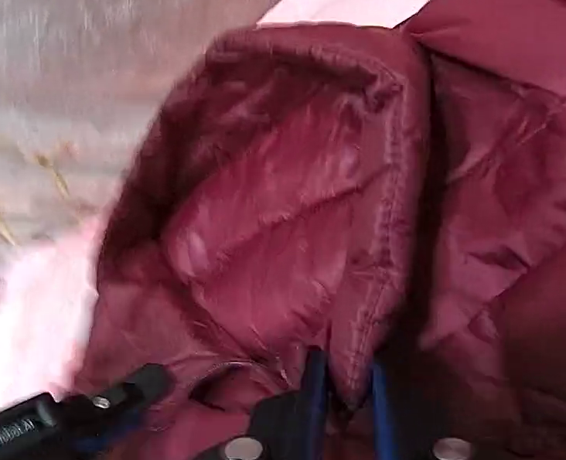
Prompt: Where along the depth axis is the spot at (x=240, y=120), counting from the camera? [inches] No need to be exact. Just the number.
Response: 9

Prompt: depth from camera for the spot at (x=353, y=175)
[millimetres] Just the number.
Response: 176

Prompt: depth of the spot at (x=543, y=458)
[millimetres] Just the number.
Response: 86

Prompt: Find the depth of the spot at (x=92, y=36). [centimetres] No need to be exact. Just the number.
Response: 28

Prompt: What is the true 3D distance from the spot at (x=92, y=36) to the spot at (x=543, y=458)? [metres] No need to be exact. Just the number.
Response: 0.32

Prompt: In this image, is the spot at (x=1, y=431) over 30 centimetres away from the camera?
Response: no

